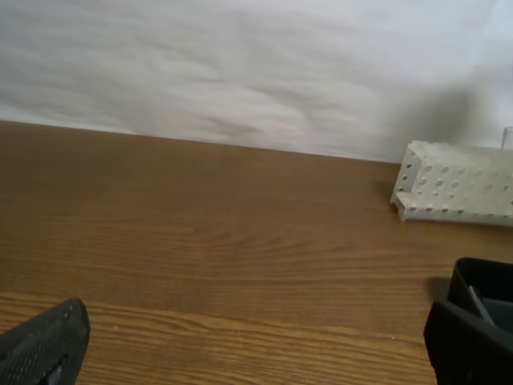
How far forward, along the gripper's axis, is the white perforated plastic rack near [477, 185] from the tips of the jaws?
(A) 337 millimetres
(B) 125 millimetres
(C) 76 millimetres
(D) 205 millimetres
(A)
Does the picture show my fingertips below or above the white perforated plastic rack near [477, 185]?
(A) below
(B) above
(A)
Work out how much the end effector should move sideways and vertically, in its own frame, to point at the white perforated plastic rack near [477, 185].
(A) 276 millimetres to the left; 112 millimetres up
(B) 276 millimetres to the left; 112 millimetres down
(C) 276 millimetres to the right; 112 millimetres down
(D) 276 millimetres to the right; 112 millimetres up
(C)
